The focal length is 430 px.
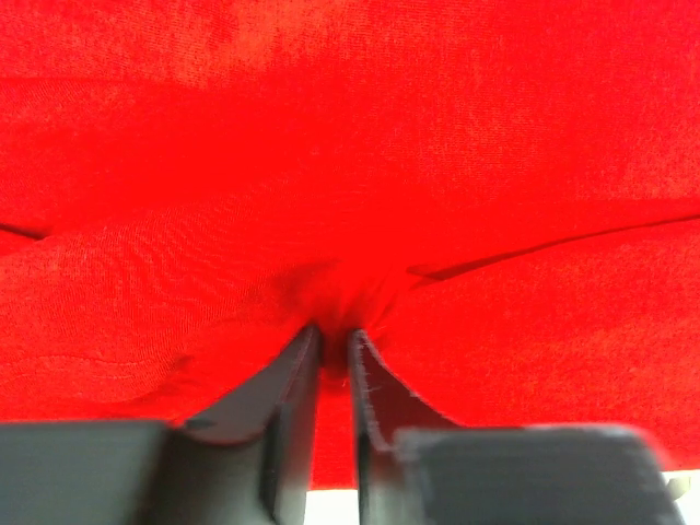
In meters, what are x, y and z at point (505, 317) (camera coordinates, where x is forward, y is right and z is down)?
(0.150, 0.052, 0.018)

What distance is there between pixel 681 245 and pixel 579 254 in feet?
0.107

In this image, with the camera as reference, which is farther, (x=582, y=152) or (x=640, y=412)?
(x=640, y=412)

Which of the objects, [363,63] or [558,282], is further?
[558,282]

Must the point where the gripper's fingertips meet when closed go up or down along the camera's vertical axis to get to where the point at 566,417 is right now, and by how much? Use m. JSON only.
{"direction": "down", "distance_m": 0.035}

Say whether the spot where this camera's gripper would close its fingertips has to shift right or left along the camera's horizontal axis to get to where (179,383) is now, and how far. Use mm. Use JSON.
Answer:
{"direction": "left", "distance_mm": 56}

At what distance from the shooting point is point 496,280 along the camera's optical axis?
146 millimetres

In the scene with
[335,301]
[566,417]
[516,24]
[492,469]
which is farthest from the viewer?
[566,417]

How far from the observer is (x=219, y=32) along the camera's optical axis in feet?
0.375

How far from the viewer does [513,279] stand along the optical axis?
14.5cm

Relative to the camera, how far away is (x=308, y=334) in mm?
133

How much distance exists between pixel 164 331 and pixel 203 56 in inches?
3.38

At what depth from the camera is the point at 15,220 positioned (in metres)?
0.132

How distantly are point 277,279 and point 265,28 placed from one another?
0.073 meters

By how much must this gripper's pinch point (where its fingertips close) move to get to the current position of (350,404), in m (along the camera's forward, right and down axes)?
(0.010, 0.006, 0.027)

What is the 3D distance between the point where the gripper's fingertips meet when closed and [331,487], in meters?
0.070

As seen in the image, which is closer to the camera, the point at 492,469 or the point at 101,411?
the point at 492,469

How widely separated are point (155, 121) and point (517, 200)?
0.113 meters

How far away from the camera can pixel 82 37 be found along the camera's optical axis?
0.112m

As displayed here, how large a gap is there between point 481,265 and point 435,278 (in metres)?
0.016

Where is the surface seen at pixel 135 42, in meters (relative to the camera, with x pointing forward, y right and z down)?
(0.114, -0.060, -0.060)

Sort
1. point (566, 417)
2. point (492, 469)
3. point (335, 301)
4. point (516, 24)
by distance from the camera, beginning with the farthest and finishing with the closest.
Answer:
point (566, 417), point (335, 301), point (516, 24), point (492, 469)

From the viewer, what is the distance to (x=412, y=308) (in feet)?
0.484

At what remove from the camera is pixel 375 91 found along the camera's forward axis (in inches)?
4.82

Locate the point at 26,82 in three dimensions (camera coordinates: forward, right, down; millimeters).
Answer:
(117, -92, -51)

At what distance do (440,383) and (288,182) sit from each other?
0.091 meters

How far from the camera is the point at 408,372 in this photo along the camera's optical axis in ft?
0.514
